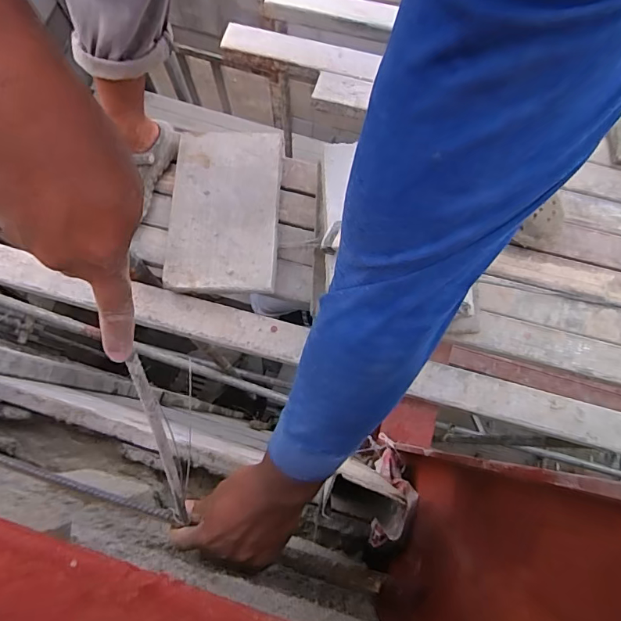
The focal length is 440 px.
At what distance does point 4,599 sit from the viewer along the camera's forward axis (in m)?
0.16

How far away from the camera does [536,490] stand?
344 mm

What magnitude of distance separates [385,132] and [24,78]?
0.546 ft

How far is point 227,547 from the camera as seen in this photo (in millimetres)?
439

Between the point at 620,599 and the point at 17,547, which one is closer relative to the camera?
the point at 17,547

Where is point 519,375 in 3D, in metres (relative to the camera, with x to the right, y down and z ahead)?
(1.145, 0.353, 2.409)

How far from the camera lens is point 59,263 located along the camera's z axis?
0.826 feet

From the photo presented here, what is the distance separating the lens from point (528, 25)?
153mm

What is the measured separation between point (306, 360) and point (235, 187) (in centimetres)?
65.0

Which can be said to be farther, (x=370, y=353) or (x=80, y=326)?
(x=80, y=326)

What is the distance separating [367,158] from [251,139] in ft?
2.56

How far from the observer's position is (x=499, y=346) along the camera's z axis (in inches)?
34.46

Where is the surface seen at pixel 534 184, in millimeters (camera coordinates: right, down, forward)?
(102, -58, 201)

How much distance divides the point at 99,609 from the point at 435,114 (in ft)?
0.77

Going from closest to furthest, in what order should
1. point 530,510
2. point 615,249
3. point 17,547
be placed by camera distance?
point 17,547 → point 530,510 → point 615,249

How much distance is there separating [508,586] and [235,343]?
0.64m

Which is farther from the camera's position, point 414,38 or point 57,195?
point 57,195

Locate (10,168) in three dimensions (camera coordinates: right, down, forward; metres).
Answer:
(-0.146, -0.069, 0.214)

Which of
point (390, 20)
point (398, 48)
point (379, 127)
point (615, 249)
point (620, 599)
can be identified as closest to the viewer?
point (398, 48)

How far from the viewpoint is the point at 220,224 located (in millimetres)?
879

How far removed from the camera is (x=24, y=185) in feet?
0.72

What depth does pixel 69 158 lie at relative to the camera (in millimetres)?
220

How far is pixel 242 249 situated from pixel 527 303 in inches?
22.45
